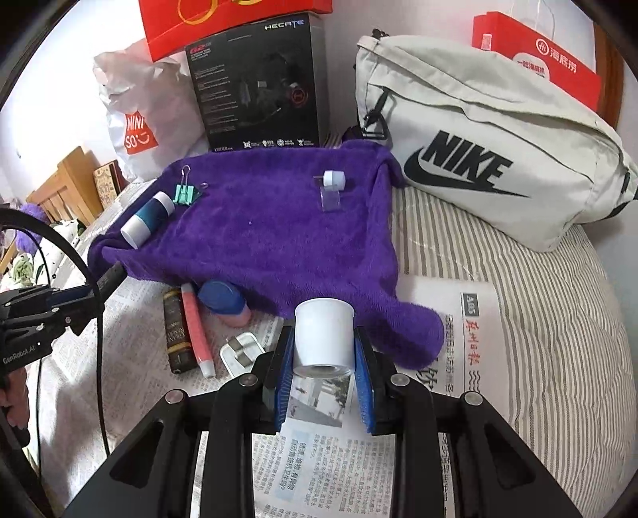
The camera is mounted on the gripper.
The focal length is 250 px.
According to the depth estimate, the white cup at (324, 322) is eleven centimetres from the camera.
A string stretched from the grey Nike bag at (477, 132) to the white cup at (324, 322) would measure twenty-three centimetres.
